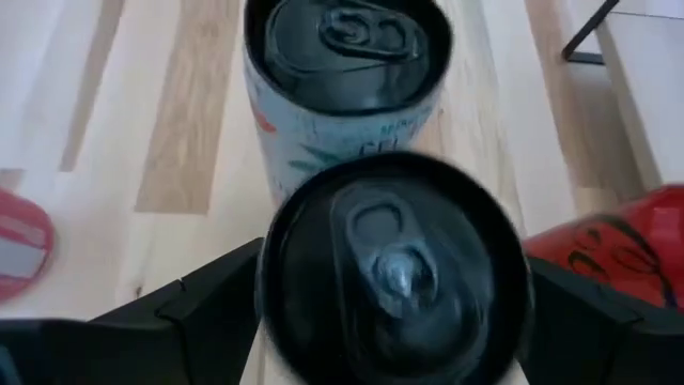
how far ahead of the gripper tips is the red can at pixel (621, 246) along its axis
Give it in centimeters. 2.8
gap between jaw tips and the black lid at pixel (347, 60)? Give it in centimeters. 5.7
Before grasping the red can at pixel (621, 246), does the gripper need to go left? Nope
